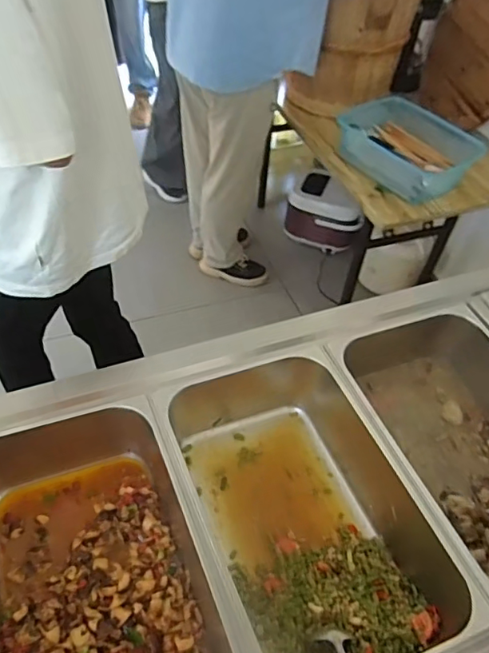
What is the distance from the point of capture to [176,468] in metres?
0.737

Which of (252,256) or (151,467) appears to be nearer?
(151,467)

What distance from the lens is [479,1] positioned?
1.621 m

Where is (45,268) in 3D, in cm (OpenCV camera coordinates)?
(-36.7, -10.1, 97.4)

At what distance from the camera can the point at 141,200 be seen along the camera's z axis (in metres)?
1.125

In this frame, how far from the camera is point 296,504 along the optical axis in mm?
861

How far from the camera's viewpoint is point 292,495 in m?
0.872

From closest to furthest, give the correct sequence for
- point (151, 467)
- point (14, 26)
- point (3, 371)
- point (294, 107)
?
point (14, 26) < point (151, 467) < point (3, 371) < point (294, 107)

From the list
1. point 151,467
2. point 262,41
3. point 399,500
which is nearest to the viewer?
point 399,500

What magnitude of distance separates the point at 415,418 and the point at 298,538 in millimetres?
341

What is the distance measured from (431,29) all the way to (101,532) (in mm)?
1784

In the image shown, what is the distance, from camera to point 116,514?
800 mm

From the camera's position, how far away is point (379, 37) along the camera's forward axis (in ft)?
5.350

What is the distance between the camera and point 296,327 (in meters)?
1.707

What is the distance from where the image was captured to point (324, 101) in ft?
5.667

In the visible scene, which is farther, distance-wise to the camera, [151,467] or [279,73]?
[279,73]

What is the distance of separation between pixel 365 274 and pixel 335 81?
66.0 cm

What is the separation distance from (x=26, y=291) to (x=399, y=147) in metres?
1.152

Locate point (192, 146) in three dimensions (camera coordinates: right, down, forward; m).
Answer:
(-0.175, -0.585, 1.844)

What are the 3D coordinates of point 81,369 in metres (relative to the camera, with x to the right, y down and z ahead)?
(-0.437, 0.120, 1.371)

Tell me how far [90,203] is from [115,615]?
0.697 metres

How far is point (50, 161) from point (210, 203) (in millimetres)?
1097

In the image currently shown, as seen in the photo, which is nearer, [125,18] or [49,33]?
[49,33]
